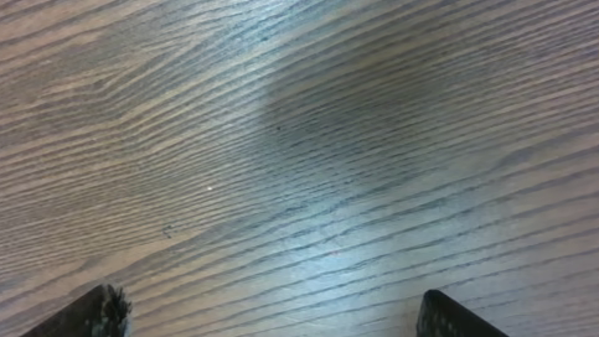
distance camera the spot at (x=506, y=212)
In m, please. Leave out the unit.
0.196
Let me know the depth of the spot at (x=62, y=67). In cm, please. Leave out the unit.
18.5
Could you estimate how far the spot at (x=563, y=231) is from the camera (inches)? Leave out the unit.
7.8
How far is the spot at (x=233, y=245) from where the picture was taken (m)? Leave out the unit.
0.219
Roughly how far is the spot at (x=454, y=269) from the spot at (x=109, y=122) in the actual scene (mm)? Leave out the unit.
191
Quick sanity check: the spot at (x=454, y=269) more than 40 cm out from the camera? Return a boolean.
False
